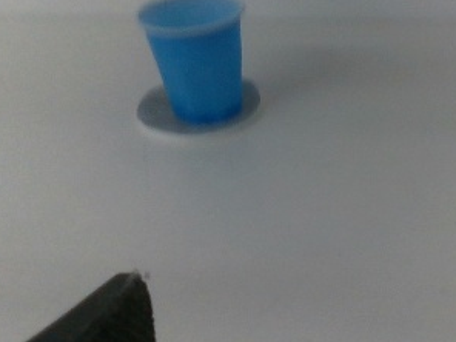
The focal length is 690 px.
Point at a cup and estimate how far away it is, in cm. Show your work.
Position in the image: (210, 94)
Edge pixels: (154, 57), (241, 57)
Apparent span = 241 − 154 = 87 px
Real span ≈ 5.6 cm
Distance from the camera = focal length × real span / apparent span = 690 × 5.6 / 87 = 44.4 cm
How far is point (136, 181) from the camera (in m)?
0.44
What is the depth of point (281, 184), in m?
0.43
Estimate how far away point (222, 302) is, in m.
0.34
